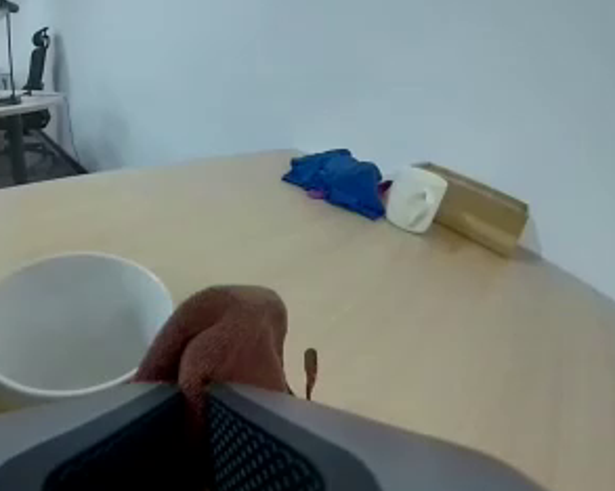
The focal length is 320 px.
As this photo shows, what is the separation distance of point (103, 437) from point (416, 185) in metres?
0.518

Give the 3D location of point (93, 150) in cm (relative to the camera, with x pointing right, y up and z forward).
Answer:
(-142.5, 66.9, 175.8)

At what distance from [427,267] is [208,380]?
0.399m

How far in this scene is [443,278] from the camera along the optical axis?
43.8 centimetres

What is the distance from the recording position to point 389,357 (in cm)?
28.3

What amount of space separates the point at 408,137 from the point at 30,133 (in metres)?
3.258

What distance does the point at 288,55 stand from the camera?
0.807 meters

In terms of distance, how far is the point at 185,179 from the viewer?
51.4cm

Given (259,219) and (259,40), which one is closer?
(259,219)

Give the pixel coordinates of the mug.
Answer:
[70,319]

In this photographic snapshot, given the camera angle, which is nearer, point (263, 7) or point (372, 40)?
point (372, 40)

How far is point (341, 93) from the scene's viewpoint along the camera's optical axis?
76.4 centimetres

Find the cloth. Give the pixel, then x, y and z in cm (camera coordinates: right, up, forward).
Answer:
(221, 334), at (-3.0, -3.3, 11.1)

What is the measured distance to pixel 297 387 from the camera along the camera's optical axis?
229 millimetres

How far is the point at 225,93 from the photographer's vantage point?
3.232 feet

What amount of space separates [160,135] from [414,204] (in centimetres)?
117.9

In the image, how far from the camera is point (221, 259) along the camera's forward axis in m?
0.342

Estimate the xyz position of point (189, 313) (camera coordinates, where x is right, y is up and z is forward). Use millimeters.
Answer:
(-42, -26, 111)

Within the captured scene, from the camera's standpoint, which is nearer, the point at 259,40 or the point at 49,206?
the point at 49,206
